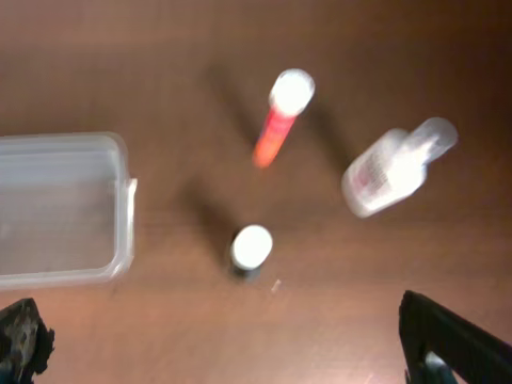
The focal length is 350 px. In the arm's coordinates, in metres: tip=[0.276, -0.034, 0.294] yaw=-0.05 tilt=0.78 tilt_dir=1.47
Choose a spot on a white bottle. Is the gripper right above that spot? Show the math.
White bottle: at (385, 175)
Spot straight below the gripper: (194, 316)
Offset right in the picture: about 0.182 m
Offset up in the picture: about 0.129 m
Picture right, in the arm's axes = (cos(yaw), sin(yaw)) = (cos(-0.05), sin(-0.05)) = (0.999, -0.050)
Picture up, in the arm's axes = (-sin(yaw), cos(yaw)) = (0.050, 0.999)
Move = offset right * picture right + offset up * picture up = 0.182 * (0.999, -0.050) + 0.129 * (0.050, 0.999) = (0.188, 0.120) m
New position = tip + move = (0.276, -0.034) + (0.188, 0.120) = (0.464, 0.086) m
Length of the move = sqrt(0.188^2 + 0.120^2) = 0.223 m
Lined up (within 0.02 m)? 0.223 >= 0.02, so no
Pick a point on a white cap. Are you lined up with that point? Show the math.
White cap: at (253, 243)
Spot straight below the gripper: (194, 316)
Offset right in the picture: about 0.048 m
Offset up in the picture: about 0.059 m
Picture right, in the arm's axes = (cos(yaw), sin(yaw)) = (cos(-0.05), sin(-0.05)) = (0.999, -0.050)
Picture up, in the arm's axes = (-sin(yaw), cos(yaw)) = (0.050, 0.999)
Move = offset right * picture right + offset up * picture up = 0.048 * (0.999, -0.050) + 0.059 * (0.050, 0.999) = (0.051, 0.057) m
New position = tip + move = (0.276, -0.034) + (0.051, 0.057) = (0.327, 0.023) m
Length of the move = sqrt(0.051^2 + 0.057^2) = 0.076 m
Lined up (within 0.02 m)? 0.076 >= 0.02, so no
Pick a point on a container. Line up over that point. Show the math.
Container: at (1, 212)
Spot straight below the gripper: (194, 316)
Offset right in the picture: about -0.230 m
Offset up in the picture: about 0.113 m
Picture right, in the arm's axes = (cos(yaw), sin(yaw)) = (cos(-0.05), sin(-0.05)) = (0.999, -0.050)
Picture up, in the arm's axes = (-sin(yaw), cos(yaw)) = (0.050, 0.999)
Move = offset right * picture right + offset up * picture up = -0.230 * (0.999, -0.050) + 0.113 * (0.050, 0.999) = (-0.224, 0.124) m
New position = tip + move = (0.276, -0.034) + (-0.224, 0.124) = (0.052, 0.090) m
Length of the move = sqrt((-0.224)^2 + 0.124^2) = 0.256 m
Lined up before the move (within 0.02 m)? 0.256 >= 0.02, so no
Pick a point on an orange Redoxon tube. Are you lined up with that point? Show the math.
Orange Redoxon tube: at (292, 86)
Spot straight below the gripper: (194, 316)
Offset right in the picture: about 0.083 m
Offset up in the picture: about 0.195 m
Picture right, in the arm's axes = (cos(yaw), sin(yaw)) = (cos(-0.05), sin(-0.05)) = (0.999, -0.050)
Picture up, in the arm's axes = (-sin(yaw), cos(yaw)) = (0.050, 0.999)
Move = offset right * picture right + offset up * picture up = 0.083 * (0.999, -0.050) + 0.195 * (0.050, 0.999) = (0.093, 0.191) m
New position = tip + move = (0.276, -0.034) + (0.093, 0.191) = (0.369, 0.157) m
Length of the move = sqrt(0.093^2 + 0.191^2) = 0.212 m
Lined up (within 0.02 m)? 0.212 >= 0.02, so no
